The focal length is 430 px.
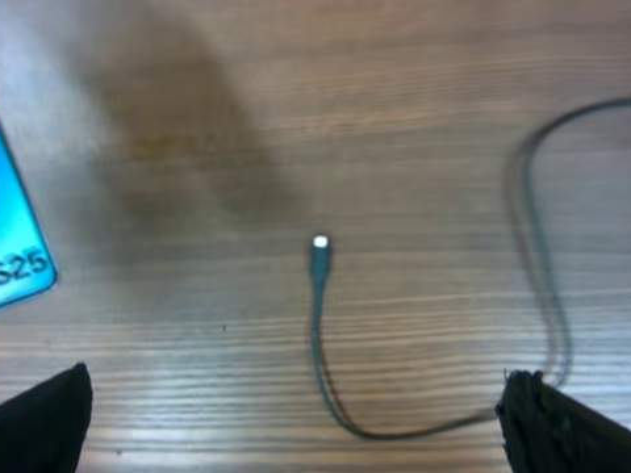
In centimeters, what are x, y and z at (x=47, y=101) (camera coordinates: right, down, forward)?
(-18.9, -9.5, 29.0)

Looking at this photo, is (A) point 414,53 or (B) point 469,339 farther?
(B) point 469,339

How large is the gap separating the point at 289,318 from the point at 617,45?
0.278m

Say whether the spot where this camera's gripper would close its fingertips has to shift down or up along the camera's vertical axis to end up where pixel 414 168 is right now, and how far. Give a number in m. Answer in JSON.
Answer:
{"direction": "up", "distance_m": 0.080}

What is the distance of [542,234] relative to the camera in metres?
0.297

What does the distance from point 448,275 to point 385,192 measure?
0.245 feet

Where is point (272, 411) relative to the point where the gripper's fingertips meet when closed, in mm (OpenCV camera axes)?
(-30, 104, 240)

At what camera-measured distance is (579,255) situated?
11.78 inches

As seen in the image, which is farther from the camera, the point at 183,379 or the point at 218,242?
the point at 183,379

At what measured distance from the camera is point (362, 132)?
0.287 meters

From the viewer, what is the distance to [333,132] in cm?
28.8

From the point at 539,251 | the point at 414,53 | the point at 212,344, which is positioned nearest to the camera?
the point at 414,53

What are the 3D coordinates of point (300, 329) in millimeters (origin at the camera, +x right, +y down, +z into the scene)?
(-12, 69, 319)

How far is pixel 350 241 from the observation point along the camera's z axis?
0.994 feet

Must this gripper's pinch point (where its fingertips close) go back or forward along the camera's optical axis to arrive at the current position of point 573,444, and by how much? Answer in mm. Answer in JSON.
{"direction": "back", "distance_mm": 22}

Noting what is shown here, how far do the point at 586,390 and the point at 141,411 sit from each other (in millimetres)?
343

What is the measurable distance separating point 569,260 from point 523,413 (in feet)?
0.823

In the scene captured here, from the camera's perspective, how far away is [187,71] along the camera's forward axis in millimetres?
283

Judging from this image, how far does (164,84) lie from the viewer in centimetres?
28.5

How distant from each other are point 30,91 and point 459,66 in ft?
0.961

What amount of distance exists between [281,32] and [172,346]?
0.241 m

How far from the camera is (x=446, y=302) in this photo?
0.310 m

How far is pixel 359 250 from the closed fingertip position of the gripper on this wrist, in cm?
21.4

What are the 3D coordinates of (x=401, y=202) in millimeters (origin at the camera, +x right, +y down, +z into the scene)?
(59, -23, 296)

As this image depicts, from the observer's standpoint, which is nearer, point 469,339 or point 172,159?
point 172,159

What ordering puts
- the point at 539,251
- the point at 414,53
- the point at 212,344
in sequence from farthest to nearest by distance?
the point at 212,344 > the point at 539,251 > the point at 414,53

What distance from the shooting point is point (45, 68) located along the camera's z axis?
28.6 cm
